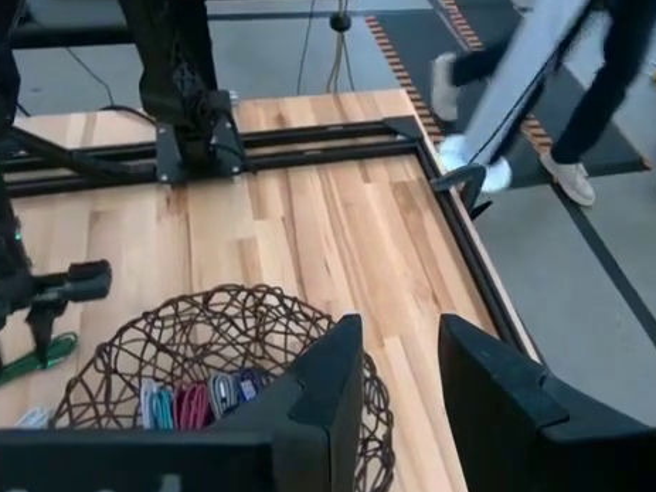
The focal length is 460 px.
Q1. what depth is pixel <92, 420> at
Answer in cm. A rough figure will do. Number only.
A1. 50

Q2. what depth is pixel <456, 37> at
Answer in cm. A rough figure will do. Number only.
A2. 272

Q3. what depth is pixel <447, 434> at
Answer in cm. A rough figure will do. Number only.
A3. 53

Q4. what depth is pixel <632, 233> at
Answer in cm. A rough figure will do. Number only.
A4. 189

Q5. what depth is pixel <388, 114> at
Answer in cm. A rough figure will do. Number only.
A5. 87

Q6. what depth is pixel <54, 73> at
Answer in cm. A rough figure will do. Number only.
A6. 218

